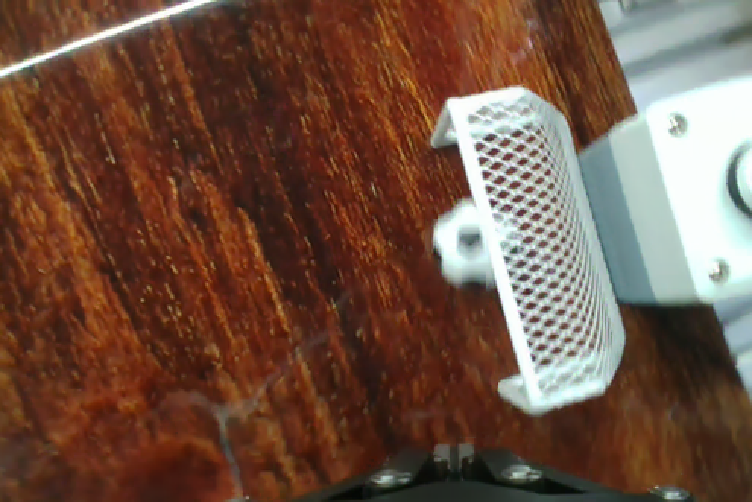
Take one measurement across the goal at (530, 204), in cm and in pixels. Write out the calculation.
Real span ≈ 11.0 cm
Opposite edges: (508, 89), (570, 404)
Span in the image = sqrt((570 - 508)^2 + (404 - 89)^2) = 321 px
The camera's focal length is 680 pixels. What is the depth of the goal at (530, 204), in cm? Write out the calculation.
Distance = focal length * real span / span in the image = 680 * 11.0 / 321 = 23.3 cm
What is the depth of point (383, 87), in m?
0.290
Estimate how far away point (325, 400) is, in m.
0.281
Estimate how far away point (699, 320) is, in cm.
31.0
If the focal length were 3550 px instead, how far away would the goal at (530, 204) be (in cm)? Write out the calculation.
Distance = focal length * real span / span in the image = 3550 * 11.0 / 321 = 121.7 cm
